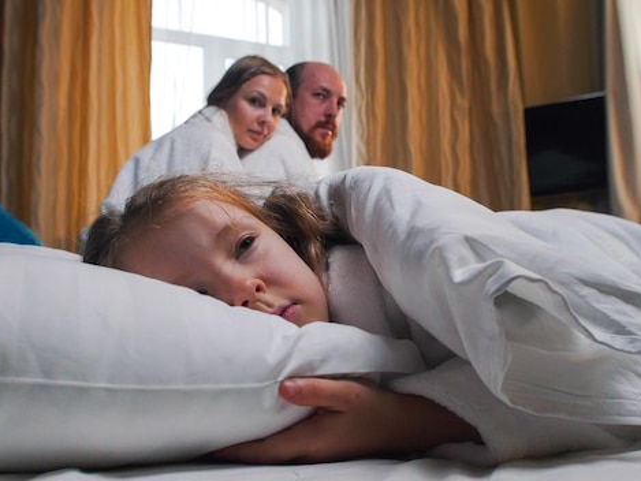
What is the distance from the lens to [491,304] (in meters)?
0.46

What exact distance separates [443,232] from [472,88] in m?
2.81

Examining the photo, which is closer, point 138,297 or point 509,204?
point 138,297

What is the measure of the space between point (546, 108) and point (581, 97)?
147mm

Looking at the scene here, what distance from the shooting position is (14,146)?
2627mm

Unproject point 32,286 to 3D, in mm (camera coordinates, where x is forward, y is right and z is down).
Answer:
(516, -216, 34)

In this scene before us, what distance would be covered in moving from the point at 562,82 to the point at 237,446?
9.90 ft

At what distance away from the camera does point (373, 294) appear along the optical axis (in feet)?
2.36

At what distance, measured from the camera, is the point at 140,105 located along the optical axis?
2732 millimetres

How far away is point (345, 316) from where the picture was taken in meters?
0.73

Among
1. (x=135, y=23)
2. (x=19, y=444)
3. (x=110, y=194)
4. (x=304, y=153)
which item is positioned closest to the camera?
(x=19, y=444)

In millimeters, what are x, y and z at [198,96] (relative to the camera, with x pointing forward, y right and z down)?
(2846, -497, -589)

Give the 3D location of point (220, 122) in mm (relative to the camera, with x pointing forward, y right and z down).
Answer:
(2109, -302, -357)

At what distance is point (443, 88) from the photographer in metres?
3.15

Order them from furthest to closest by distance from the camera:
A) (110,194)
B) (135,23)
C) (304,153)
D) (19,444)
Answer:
(135,23) > (304,153) > (110,194) > (19,444)

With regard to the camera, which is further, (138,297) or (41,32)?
(41,32)

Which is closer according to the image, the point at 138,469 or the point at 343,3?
the point at 138,469

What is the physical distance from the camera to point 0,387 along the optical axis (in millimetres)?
462

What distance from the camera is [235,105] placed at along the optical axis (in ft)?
7.09

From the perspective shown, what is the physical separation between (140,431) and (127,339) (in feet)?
0.22

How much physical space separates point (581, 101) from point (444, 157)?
2.01ft

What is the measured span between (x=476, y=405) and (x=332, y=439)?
0.38 ft

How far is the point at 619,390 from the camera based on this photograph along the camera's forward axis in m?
0.52
